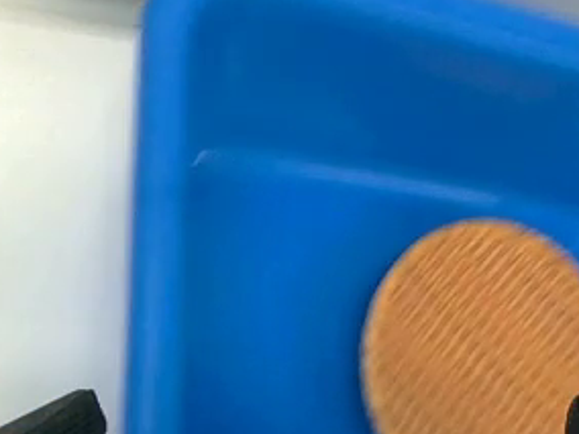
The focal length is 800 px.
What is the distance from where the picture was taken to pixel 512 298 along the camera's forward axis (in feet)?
1.544

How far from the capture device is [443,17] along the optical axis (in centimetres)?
37.8

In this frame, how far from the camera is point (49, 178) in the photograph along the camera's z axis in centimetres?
44.3

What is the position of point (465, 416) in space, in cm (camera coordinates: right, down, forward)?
(10.0, 11.3, 43.9)

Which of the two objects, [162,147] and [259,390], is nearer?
[162,147]

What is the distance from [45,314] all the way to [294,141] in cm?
16.6

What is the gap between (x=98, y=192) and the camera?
0.450 meters

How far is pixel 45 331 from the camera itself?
1.369 feet

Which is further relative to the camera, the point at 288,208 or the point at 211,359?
the point at 288,208

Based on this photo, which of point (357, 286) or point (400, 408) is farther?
point (357, 286)

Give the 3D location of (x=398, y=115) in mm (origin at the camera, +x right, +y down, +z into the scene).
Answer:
(60, -55, 442)

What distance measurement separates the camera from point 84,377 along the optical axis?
1.365 feet

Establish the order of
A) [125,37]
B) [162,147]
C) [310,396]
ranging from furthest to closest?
[125,37]
[310,396]
[162,147]

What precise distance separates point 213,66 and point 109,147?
0.341ft

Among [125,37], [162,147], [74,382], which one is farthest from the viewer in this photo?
[125,37]

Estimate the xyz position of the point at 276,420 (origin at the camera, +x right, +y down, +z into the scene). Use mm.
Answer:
(-7, 113, 439)

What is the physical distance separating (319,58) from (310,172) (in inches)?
4.25

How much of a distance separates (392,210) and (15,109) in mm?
222

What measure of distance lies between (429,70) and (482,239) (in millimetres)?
117

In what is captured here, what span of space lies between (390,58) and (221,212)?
135 millimetres

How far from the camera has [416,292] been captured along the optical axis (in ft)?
1.468

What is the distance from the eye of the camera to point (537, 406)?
45.6 centimetres

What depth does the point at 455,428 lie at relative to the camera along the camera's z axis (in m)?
0.433
